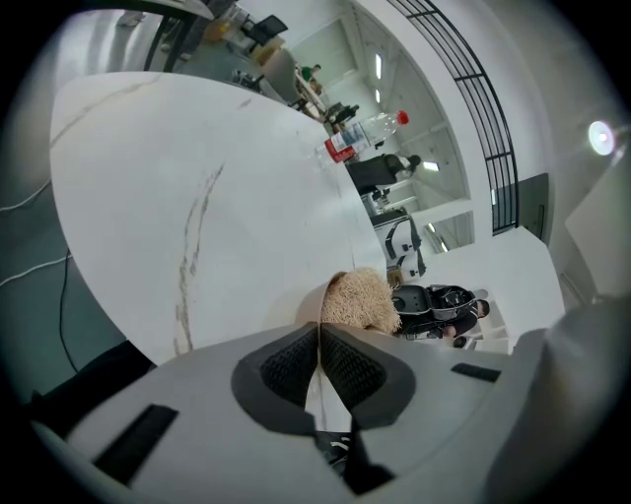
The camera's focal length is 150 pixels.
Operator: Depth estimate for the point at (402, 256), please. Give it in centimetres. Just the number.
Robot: 219.8
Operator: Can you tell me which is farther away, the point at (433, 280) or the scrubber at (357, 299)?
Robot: point at (433, 280)
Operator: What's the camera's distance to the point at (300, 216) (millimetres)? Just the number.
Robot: 208
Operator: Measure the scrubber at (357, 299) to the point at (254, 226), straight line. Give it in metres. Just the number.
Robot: 0.121
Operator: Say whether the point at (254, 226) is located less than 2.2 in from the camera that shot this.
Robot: No.
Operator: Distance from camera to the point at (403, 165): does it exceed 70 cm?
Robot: Yes.
